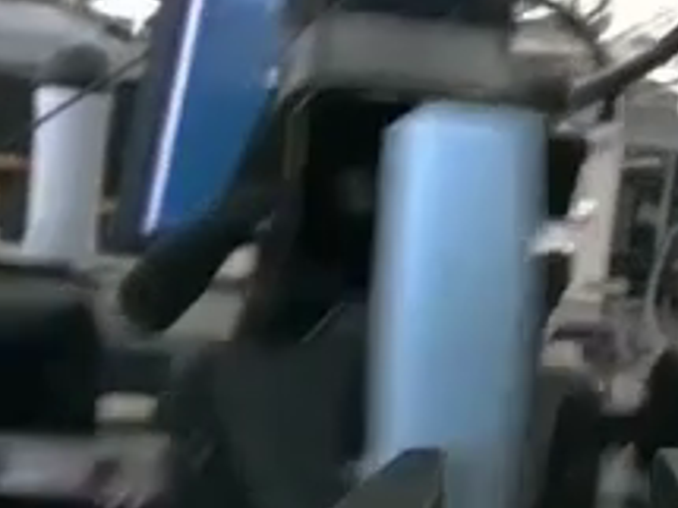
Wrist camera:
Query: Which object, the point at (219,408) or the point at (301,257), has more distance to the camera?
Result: the point at (301,257)
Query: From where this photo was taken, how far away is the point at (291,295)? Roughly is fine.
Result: 20 cm
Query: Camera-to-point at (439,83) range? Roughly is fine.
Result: 20 cm
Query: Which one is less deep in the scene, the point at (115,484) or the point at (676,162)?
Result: the point at (115,484)
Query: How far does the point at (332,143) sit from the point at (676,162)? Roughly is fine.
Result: 470 cm
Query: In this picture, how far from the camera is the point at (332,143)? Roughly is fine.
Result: 20 cm
